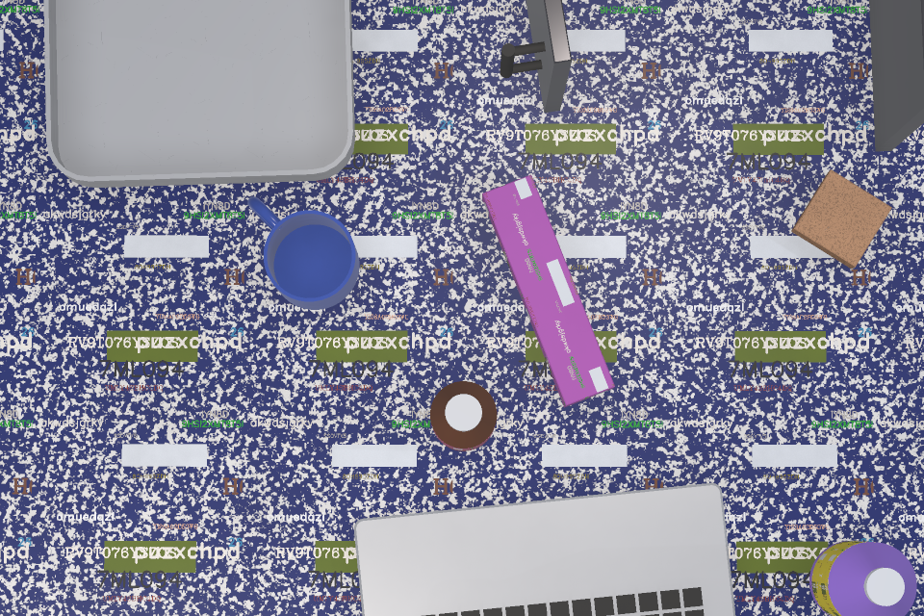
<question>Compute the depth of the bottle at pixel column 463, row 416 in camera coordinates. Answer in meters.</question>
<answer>Roughly 2.08 metres from the viewpoint.</answer>
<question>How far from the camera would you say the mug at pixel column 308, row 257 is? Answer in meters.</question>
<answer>Close to 2.23 metres.</answer>
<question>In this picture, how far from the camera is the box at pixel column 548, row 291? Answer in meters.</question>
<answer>Maybe 2.19 metres.</answer>
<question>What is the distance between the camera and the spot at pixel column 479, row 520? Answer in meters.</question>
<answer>Roughly 2.20 metres.</answer>
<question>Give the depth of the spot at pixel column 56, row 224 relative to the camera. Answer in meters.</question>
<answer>It's about 2.23 metres away.</answer>
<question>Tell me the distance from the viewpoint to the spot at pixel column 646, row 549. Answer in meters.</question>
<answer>About 2.20 metres from the camera.</answer>
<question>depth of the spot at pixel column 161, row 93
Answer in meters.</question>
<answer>The camera is 2.24 metres from the spot at pixel column 161, row 93.</answer>
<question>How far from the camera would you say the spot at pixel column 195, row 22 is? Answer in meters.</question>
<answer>About 2.25 metres from the camera.</answer>
